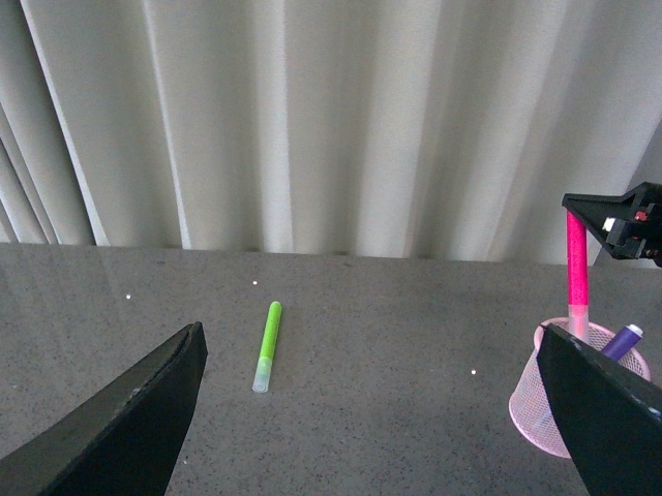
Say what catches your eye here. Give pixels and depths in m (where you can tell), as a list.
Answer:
- pink cup [534, 409]
- pink pen [575, 262]: 0.333 m

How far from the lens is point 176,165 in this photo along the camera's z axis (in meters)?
0.567

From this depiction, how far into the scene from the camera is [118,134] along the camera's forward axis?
0.572 m

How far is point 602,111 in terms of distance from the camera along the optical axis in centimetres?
55.2

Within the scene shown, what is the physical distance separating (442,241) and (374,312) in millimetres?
218

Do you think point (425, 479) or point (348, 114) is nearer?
point (425, 479)

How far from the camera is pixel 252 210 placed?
2.160ft

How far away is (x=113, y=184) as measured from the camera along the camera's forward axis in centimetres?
60.3

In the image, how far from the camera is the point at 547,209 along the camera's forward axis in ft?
2.137

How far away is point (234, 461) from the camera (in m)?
0.363

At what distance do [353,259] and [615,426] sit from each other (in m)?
0.573

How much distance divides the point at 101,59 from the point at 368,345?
0.486 m

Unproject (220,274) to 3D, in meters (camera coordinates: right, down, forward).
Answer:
(-0.160, 0.030, 0.602)

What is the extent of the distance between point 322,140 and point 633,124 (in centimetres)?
41.3

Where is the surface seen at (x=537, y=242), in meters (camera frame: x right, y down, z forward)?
(0.343, -0.019, 0.683)

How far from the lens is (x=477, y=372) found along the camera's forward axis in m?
0.464

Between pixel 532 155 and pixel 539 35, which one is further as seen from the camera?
pixel 532 155

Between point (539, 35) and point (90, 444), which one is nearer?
point (90, 444)
